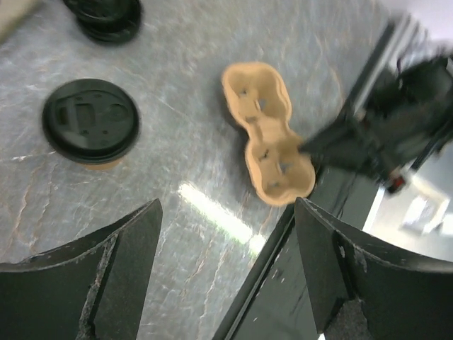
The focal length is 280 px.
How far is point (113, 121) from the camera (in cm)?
26.5
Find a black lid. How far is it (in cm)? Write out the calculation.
Position in the image: (90, 116)
Edges: (90, 78), (90, 163)
Size in the image = 163 - 78 = 85 px
True size ≈ 8.3 cm
Depth = focal length × true size / size in the image = 280 × 8.3 / 85 = 27.3 cm
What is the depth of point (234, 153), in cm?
42.1
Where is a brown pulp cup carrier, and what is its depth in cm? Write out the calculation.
Position in the image: (282, 173)
Edges: (245, 63), (291, 202)
Size in the image = √((291 - 245)² + (202 - 63)²) = 146 px
True size ≈ 21.5 cm
Depth = focal length × true size / size in the image = 280 × 21.5 / 146 = 41.2 cm
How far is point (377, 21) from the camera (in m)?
0.633
